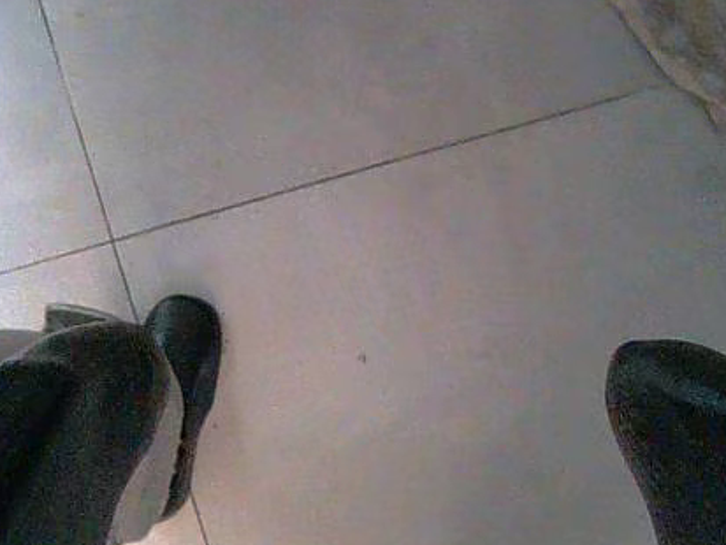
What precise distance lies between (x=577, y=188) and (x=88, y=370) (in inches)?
24.37

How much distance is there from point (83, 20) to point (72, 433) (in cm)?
60.9

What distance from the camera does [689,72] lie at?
668 millimetres

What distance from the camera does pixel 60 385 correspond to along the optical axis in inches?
2.90

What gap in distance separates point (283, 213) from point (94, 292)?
0.17 m

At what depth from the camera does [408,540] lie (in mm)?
627

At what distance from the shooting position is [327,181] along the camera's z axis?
63.1 cm

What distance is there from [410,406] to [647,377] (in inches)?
21.58

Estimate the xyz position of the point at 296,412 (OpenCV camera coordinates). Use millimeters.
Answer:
(-58, 122, 616)

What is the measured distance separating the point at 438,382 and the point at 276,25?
34.1cm

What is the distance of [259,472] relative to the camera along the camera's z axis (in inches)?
24.17

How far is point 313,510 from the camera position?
0.62 m

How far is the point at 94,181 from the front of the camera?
0.61 m

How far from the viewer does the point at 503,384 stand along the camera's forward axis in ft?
2.09

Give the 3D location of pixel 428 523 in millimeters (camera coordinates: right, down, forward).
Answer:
(58, 223, 629)

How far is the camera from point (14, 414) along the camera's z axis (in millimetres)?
68

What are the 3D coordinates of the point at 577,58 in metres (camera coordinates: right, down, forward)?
(0.194, -0.193, 0.657)
